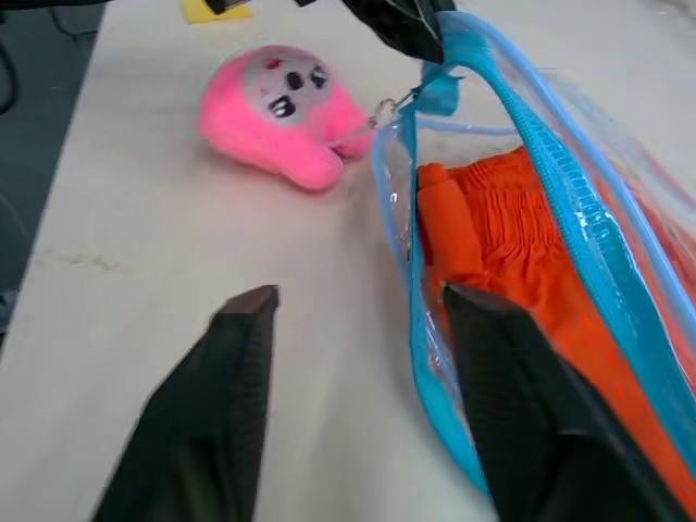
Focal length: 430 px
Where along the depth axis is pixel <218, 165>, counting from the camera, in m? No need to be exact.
0.27 m
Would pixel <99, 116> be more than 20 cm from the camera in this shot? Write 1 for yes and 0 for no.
1
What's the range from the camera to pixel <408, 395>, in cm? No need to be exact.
18 cm
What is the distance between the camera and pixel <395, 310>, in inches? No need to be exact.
8 in
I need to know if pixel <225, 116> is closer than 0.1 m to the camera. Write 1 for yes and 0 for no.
0
